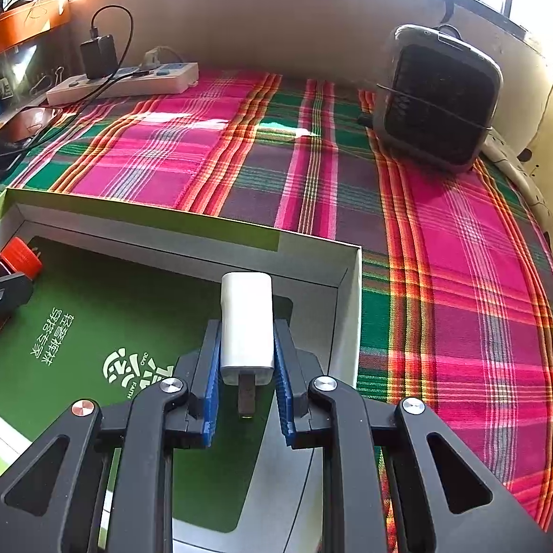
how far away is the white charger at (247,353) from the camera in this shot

9.6cm

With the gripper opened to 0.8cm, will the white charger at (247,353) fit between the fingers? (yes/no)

No

